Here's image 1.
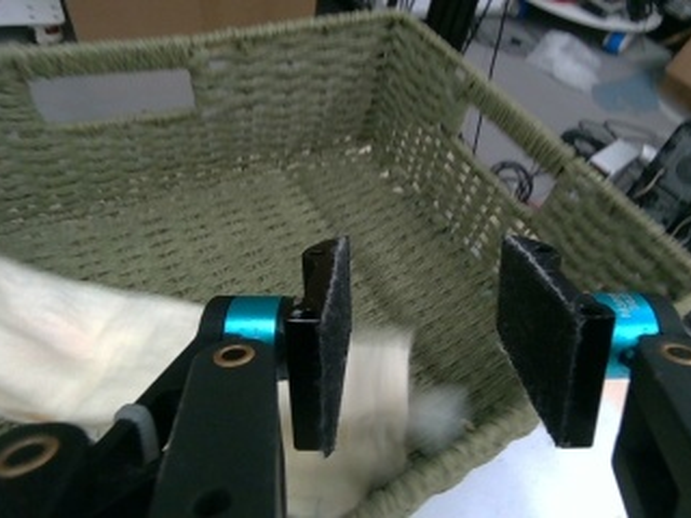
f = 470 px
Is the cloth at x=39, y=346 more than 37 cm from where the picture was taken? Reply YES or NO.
NO
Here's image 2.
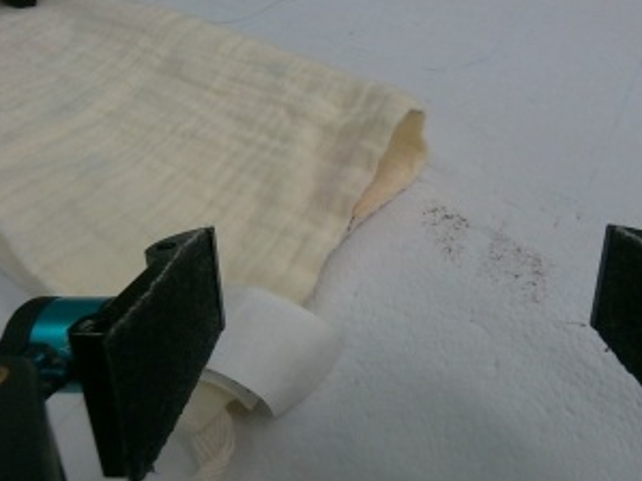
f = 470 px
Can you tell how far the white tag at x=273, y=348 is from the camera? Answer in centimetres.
13.2 cm
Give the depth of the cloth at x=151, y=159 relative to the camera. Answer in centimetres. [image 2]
19.9 cm
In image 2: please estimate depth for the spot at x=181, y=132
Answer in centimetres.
20.9 cm
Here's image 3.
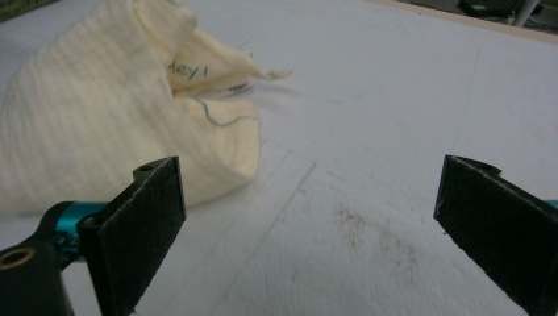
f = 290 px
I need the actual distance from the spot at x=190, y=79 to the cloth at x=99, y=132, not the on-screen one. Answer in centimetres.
7.6 cm
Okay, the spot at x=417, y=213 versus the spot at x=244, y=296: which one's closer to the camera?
the spot at x=244, y=296
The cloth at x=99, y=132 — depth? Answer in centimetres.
15.7 cm
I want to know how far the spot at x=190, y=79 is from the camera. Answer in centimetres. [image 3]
20.9 cm
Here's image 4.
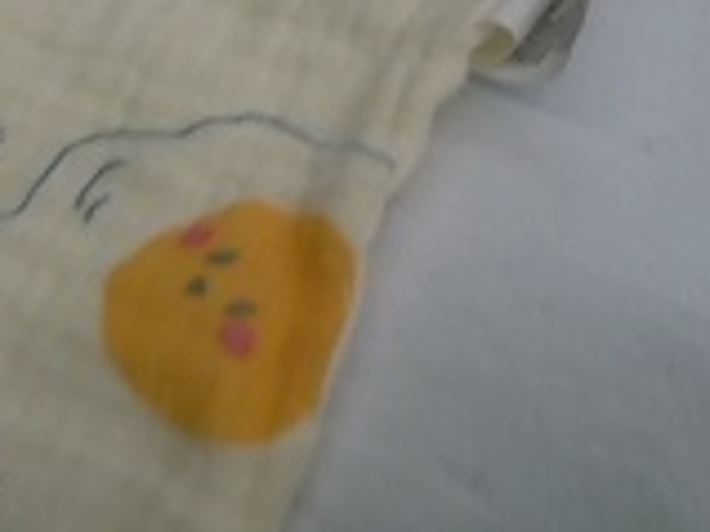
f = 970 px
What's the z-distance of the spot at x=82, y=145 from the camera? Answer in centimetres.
14.1 cm
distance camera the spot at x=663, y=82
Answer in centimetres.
14.7 cm
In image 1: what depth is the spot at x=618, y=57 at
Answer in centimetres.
219.6 cm
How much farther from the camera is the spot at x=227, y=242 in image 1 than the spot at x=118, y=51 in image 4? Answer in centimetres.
16.3 cm
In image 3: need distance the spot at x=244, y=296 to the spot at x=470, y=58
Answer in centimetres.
28.6 cm
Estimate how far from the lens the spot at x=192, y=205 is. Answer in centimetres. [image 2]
18.1 cm
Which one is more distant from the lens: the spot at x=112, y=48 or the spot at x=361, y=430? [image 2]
the spot at x=112, y=48
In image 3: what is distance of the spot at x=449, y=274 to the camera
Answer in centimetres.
14.2 cm
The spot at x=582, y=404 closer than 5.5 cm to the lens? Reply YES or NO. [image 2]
NO
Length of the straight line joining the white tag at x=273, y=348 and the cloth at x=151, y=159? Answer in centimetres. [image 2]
10.9 cm
